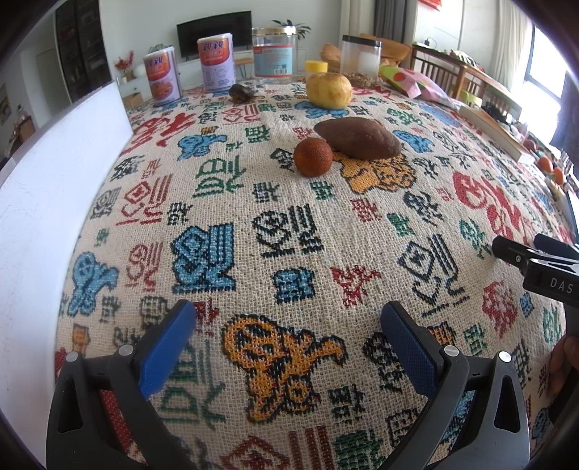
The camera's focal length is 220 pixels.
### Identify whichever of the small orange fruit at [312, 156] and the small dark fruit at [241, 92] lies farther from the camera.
the small dark fruit

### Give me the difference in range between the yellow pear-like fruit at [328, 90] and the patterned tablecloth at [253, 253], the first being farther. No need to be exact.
108 mm

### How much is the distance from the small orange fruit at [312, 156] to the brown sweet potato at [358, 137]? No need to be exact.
51 mm

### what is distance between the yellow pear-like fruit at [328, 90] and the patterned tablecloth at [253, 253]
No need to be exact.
241 mm

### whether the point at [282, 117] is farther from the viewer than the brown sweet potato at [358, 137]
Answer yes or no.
yes

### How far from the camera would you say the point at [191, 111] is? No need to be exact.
294 mm

